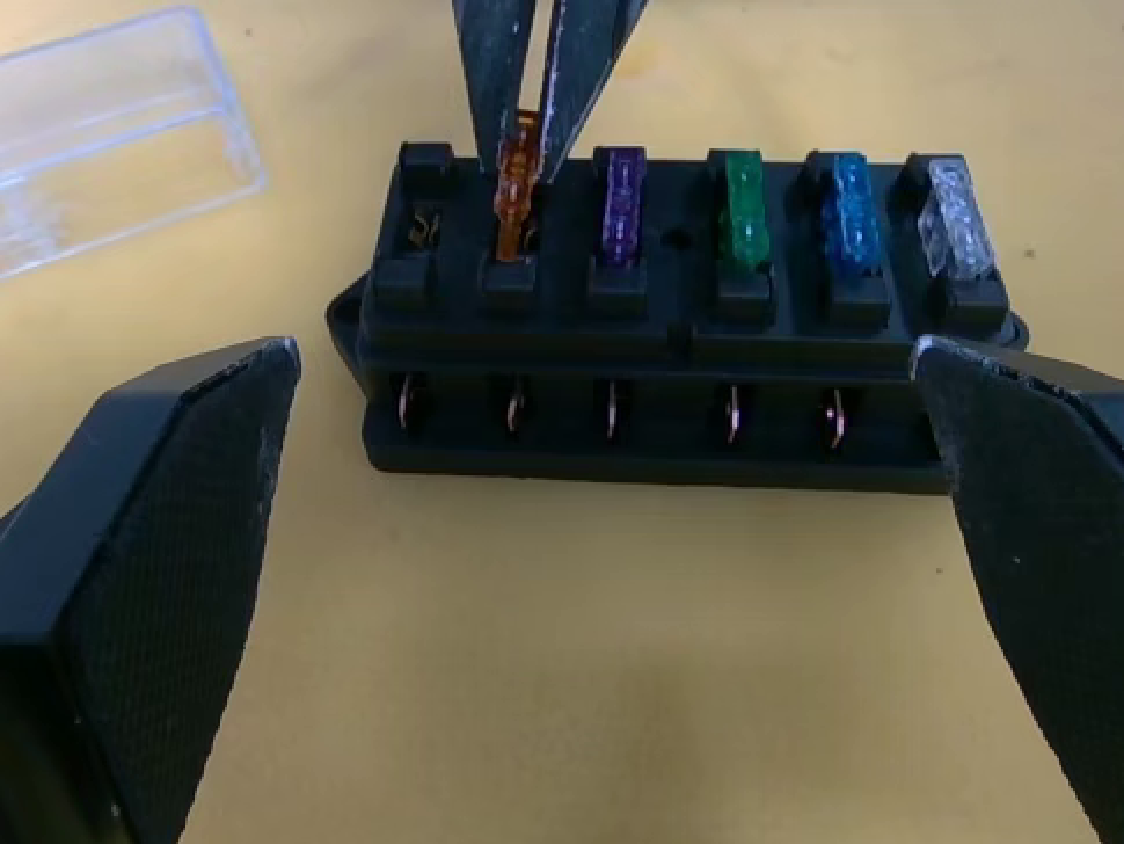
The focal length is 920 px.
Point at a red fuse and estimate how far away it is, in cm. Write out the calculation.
Pixel: (522, 147)
Edge pixels: (510, 261), (524, 111)
Size in the image = √((524 - 510)² + (261 - 111)²) = 151 px
Actual size ≈ 2.2 cm
Distance from the camera = focal length · actual size / size in the image = 920 · 2.2 / 151 = 13.4 cm
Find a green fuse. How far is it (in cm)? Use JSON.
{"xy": [742, 216], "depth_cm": 13.6}
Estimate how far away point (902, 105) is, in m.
0.196
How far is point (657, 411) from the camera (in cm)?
14.5
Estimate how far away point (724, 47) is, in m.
0.209
